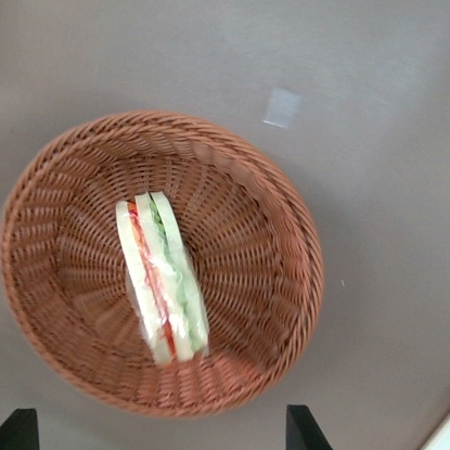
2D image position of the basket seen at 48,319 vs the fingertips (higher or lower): higher
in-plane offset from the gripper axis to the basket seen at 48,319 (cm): 13.2 to the left, 5.3 down
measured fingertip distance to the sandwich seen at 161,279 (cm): 18.2
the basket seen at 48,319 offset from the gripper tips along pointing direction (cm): 26.0
